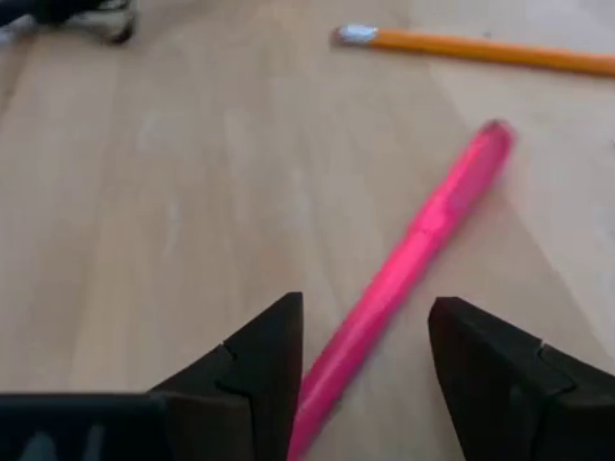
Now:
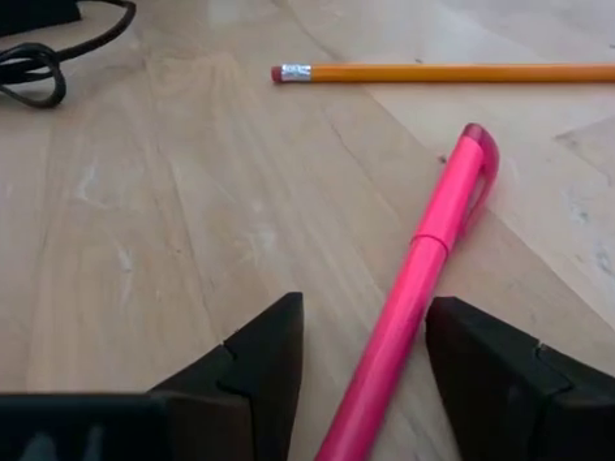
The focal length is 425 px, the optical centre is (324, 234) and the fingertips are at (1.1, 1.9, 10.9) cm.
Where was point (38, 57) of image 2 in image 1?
out of view
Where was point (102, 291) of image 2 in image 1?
[152, 240]
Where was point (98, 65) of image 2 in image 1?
[170, 1]
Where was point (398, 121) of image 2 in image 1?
[449, 102]
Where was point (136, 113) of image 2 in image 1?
[198, 60]
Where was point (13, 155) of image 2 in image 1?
[84, 90]
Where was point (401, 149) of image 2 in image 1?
[448, 132]
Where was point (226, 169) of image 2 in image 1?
[273, 132]
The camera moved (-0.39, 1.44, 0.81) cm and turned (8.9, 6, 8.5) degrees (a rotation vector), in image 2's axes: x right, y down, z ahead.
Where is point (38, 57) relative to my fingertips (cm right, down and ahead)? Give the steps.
Same point in image 1: out of view, so can't triangulate
Depth by eye: about 19.2 cm
Right of the camera: about -13.1 cm
Down from the camera: about -8.1 cm
From the fingertips = (right, down, depth) - fingertips = (-13.1, -8.1, 19.2) - (1.1, 1.9, 10.9) = (-14.2, -10.0, 8.3) cm
Between the fingers? no
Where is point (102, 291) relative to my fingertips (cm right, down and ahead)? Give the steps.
Same point in image 1: (152, 240)
Lens distortion: small
With the camera's turn undone = (152, 240) rotated by (-8.9, -6, -8.5) degrees = (102, 339)
Parallax in y = 339 - 291 = 48 px
Pixels from centre = 339 - 234 = 105 px
Depth = (focal length * move down - pixels from centre * move ahead) / parallax = (425 * 1.44 - 105 * 0.81) / 48 = (612 - 85.05) / 48 = 526.95 / 48 = 11.0 cm
Right of the camera = (x - centre x) * depth / focal length = (102 - 324) * 11.0 / 425 = -5.7 cm
Down from the camera = (y - centre y) * depth / focal length = (291 - 234) * 11.0 / 425 = 1.5 cm
From the fingertips = (right, down, depth) - fingertips = (-5.7, 1.5, 11.0) - (1.1, 1.9, 10.9) = (-6.8, -0.4, 0.1) cm
Between the fingers? no
